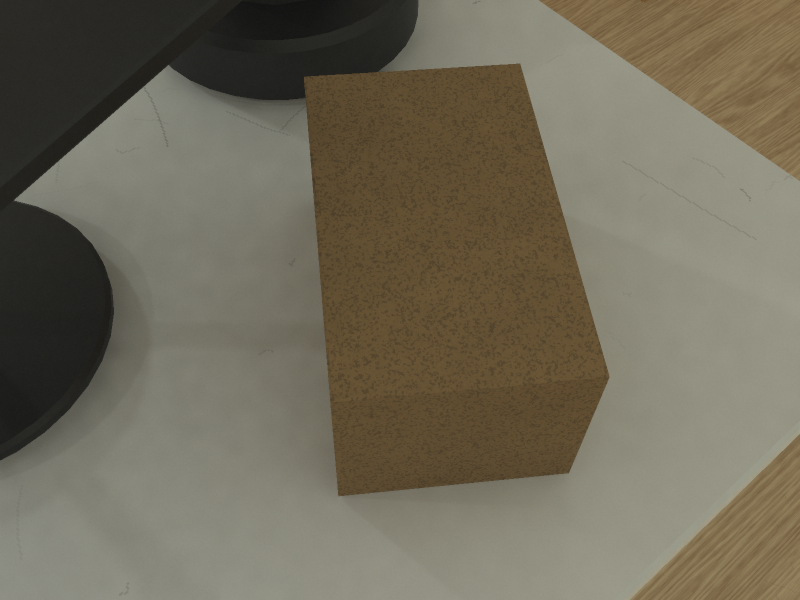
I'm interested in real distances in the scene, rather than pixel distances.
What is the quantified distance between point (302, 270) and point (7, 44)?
0.157 m

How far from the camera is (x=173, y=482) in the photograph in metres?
0.316

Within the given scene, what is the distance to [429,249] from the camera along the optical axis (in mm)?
289

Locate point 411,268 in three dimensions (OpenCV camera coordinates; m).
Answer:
(0.004, -0.010, 0.285)

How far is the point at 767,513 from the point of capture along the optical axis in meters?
1.317

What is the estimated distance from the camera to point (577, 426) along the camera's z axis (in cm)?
29.0

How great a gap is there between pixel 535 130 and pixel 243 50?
0.149 m

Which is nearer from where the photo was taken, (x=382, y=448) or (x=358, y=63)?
(x=382, y=448)

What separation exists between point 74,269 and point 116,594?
131 millimetres

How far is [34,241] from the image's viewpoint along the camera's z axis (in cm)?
36.5

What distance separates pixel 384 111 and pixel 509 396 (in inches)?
4.66

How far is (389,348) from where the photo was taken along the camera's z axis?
0.268 m

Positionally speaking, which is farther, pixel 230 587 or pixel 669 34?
pixel 669 34

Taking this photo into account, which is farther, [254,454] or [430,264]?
[254,454]

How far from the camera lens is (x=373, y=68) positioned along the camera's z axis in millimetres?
430

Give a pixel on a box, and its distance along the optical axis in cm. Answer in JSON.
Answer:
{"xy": [446, 282], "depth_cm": 28.2}

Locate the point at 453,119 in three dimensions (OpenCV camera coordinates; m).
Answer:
(0.019, -0.065, 0.323)

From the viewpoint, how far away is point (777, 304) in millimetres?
366
